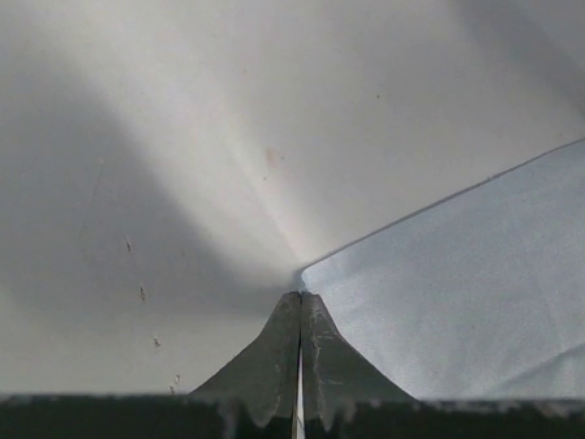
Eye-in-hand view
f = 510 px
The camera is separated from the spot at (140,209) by fifteen centimetres.
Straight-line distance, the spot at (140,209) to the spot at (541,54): thirteen centimetres.
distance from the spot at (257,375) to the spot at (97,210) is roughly eight centimetres
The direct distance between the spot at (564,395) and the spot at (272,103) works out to thirteen centimetres.
